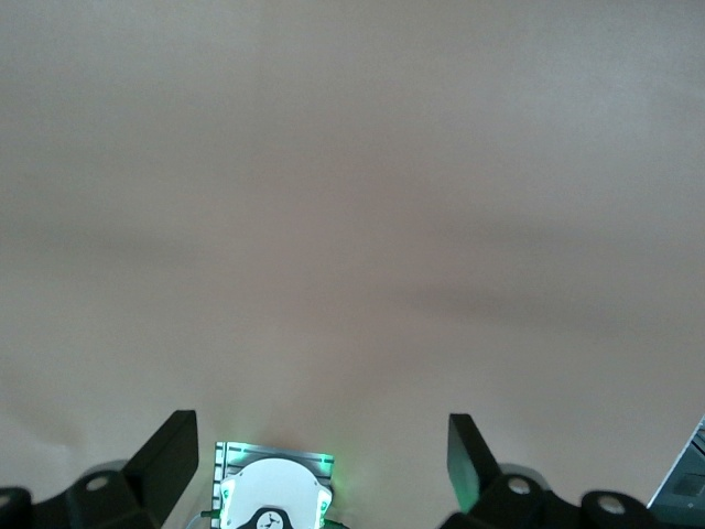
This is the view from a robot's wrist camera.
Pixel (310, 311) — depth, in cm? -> Approx. 60.3 cm
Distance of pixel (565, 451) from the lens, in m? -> Approx. 0.706 m
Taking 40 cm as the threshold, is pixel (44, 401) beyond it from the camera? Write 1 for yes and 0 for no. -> 1
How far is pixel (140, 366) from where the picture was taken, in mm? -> Approx. 634 mm
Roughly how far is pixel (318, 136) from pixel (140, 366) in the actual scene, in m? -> Approx. 0.431 m
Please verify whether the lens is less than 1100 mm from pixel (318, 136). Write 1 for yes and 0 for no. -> 1
